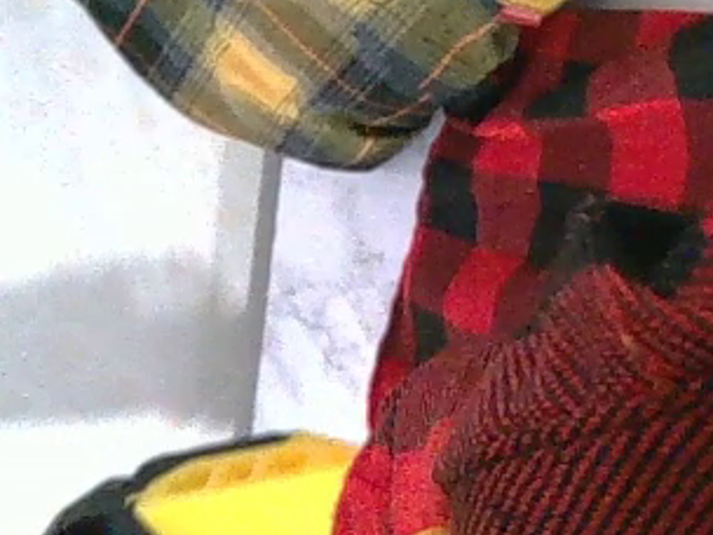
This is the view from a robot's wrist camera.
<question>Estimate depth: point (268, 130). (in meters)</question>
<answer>0.486 meters.</answer>
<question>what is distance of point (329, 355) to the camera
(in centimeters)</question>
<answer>58.7 centimeters, roughly.</answer>
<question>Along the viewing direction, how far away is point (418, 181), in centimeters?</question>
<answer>Close to 49.2 centimeters.</answer>
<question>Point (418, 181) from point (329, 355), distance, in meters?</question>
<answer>Close to 0.147 meters.</answer>
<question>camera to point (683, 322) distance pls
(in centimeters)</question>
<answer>Looks like 6.1 centimeters.</answer>
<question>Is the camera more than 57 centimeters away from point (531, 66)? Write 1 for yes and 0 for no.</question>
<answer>0</answer>
